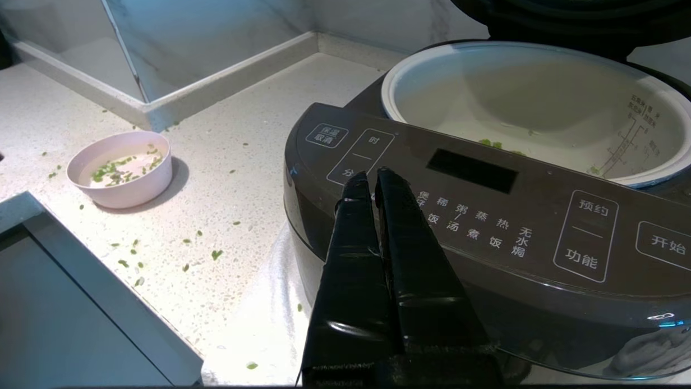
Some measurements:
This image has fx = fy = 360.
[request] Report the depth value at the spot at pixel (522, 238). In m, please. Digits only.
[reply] 0.143
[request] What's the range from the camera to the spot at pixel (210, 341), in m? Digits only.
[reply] 0.296
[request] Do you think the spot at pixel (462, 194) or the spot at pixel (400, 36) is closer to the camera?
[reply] spot at pixel (462, 194)
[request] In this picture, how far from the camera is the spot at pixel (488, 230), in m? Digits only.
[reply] 0.147
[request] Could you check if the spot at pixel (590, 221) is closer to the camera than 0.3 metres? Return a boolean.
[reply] true
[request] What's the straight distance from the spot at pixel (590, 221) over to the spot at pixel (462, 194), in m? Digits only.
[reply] 0.053
